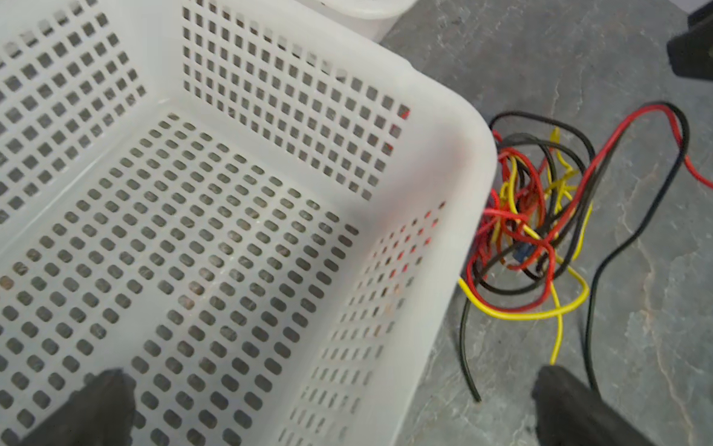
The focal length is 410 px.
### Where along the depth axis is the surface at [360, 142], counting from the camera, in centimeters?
24.6

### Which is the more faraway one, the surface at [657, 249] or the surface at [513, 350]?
surface at [657, 249]

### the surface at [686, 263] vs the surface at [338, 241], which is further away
surface at [686, 263]

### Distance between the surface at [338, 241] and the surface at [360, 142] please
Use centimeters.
7.0

